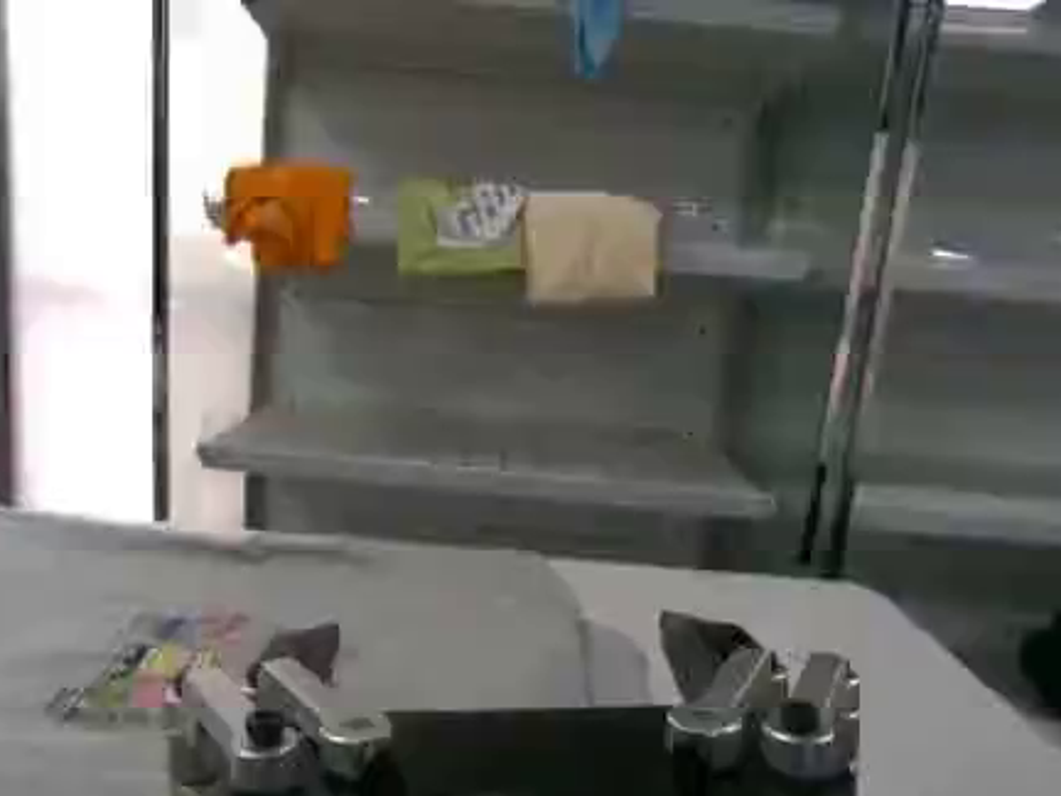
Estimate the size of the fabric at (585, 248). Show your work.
Real size ≈ 18.9 cm
Edges: (526, 248), (656, 248)
Apparent size = 656 − 526 = 130 px
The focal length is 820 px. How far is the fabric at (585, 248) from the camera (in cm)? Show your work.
Depth = focal length × real size / apparent size = 820 × 18.9 / 130 = 119.2 cm
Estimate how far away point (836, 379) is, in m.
1.122
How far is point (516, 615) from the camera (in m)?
0.603
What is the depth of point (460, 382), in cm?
160.3
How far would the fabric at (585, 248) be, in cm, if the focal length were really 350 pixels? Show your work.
Depth = focal length × real size / apparent size = 350 × 18.9 / 130 = 50.9 cm
